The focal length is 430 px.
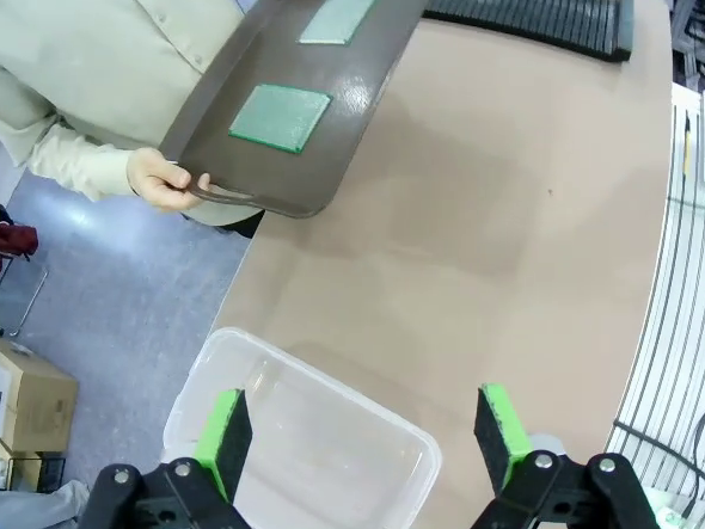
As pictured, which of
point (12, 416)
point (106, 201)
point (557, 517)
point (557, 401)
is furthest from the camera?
point (106, 201)

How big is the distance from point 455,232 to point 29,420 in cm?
187.0

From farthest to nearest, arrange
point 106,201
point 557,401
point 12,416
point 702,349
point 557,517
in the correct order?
point 106,201
point 12,416
point 702,349
point 557,401
point 557,517

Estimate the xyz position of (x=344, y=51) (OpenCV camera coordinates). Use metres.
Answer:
(-0.010, -0.256, 0.477)

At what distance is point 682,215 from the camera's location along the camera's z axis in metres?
0.634

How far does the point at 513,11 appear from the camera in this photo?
0.669 meters

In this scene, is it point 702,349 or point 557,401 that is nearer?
point 557,401

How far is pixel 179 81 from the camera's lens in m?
0.554

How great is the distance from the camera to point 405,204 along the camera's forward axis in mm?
627

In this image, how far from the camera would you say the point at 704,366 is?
0.557 meters

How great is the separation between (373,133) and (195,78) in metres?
0.294

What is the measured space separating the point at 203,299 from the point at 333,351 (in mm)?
1194

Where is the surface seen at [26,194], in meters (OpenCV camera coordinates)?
(-2.121, -0.455, 2.218)

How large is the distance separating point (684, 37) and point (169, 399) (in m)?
2.772

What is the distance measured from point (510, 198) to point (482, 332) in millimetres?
199

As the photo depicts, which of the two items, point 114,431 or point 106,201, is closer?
point 114,431

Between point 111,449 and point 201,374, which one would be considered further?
point 111,449

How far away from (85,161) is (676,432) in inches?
39.51

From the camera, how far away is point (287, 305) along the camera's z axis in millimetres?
626

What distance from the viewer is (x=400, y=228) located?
2.028ft

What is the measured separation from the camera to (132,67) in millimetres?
492

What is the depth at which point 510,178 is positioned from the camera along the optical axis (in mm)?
600

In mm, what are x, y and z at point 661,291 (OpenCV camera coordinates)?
(536, 48, 616)
